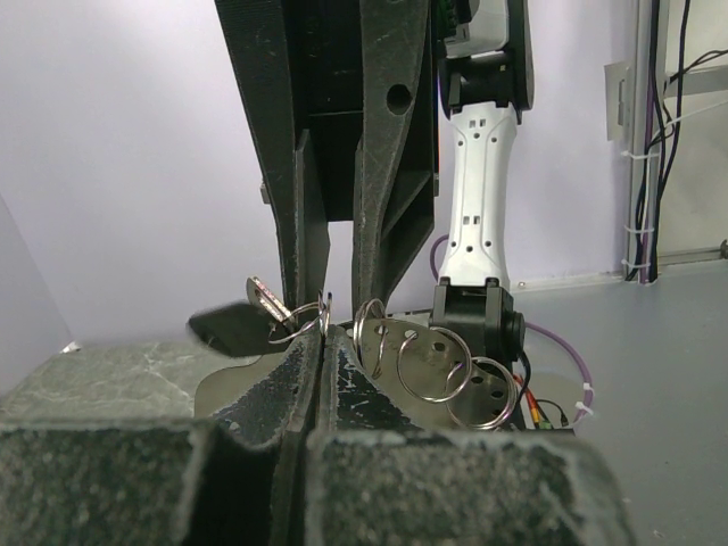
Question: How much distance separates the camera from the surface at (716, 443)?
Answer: approx. 448 millimetres

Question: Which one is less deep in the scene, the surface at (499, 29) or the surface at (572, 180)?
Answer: the surface at (499, 29)

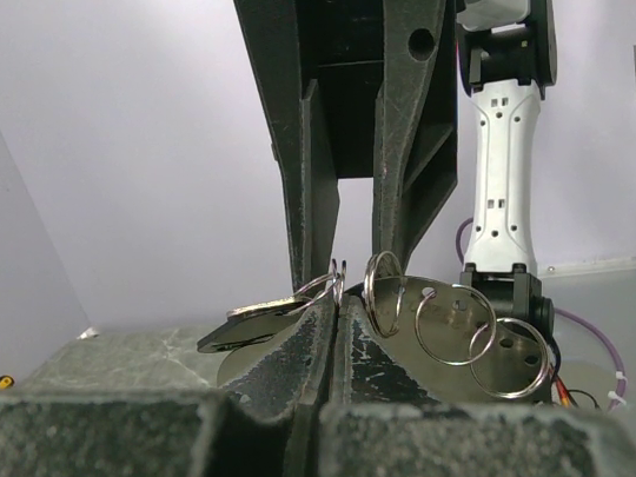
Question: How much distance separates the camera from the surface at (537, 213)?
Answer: approx. 736 millimetres

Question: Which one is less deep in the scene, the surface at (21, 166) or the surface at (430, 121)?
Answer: the surface at (430, 121)

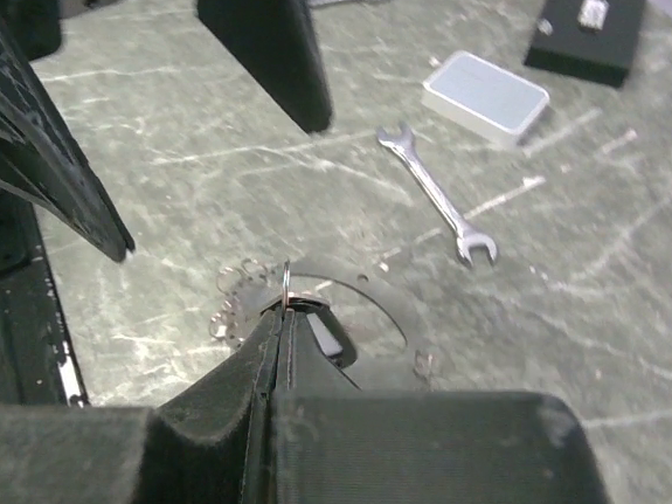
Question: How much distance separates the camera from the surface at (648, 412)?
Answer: approx. 370 millimetres

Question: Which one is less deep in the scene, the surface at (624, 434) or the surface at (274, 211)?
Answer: the surface at (624, 434)

